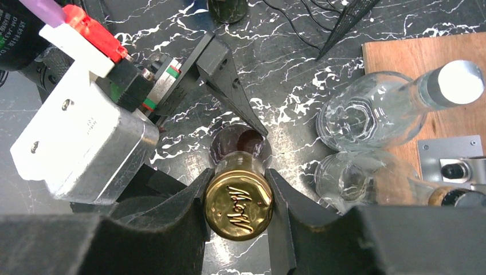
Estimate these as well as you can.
How much jaw opening does the gold cap require (inches)?
Somewhere near 1.1 inches.

ok so the wooden board and the gold cap, which one is further away from the camera in this shot
the wooden board

